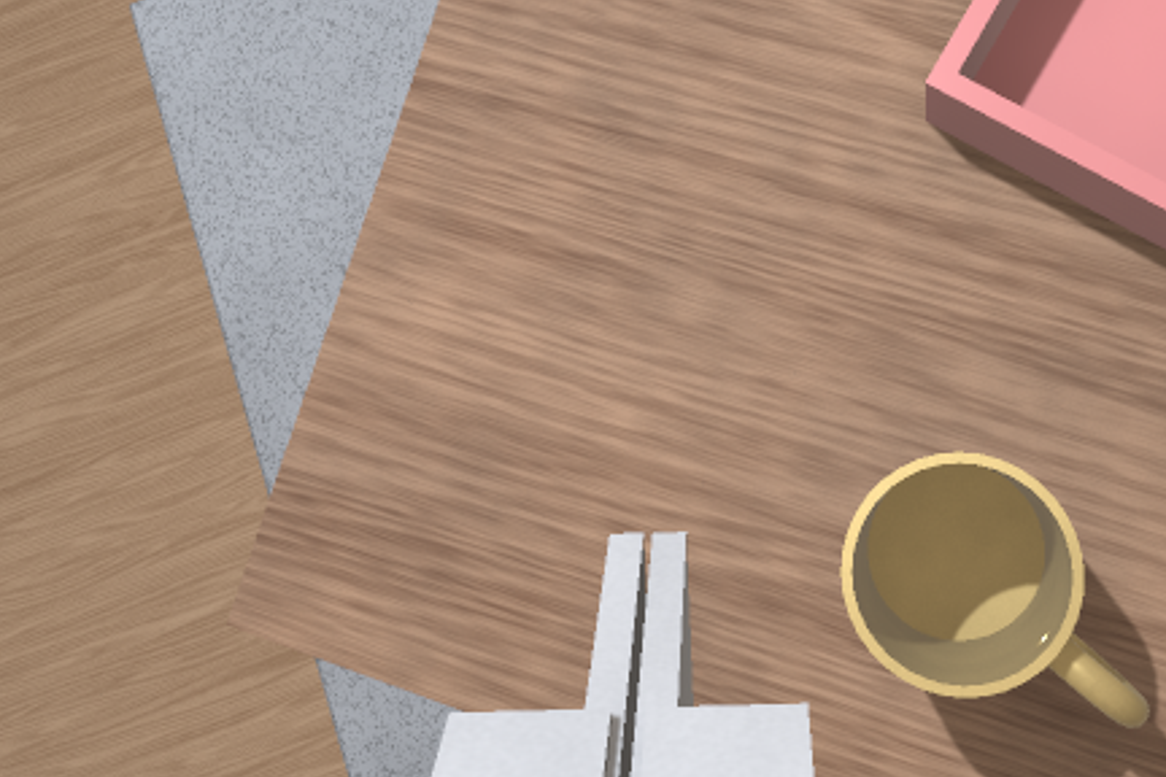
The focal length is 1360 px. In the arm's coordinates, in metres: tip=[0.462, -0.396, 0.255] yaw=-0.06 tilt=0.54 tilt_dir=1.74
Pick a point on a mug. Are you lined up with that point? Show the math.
Mug: at (973, 584)
Where the gripper would land: (845, 508)
Gap right in the image ~ 0.042 m
Gap up in the image ~ -0.027 m
Image right, in the arm's axes = (cos(yaw), sin(yaw)) = (cos(-0.06), sin(-0.06)) = (0.998, -0.060)
Image up, in the arm's axes = (-sin(yaw), cos(yaw)) = (0.060, 0.998)
Move = gap right * image right + gap up * image up = 0.042 * (0.998, -0.060) + (-0.027) * (0.060, 0.998) = (0.040, -0.029) m
Goal = tip + move = (0.462, -0.396) + (0.040, -0.029) = (0.502, -0.425) m
Length of the move = sqrt(0.040**2 + (-0.029)**2) = 0.049 m
Lined up (within 0.02 m)? 0.049 >= 0.02, so no
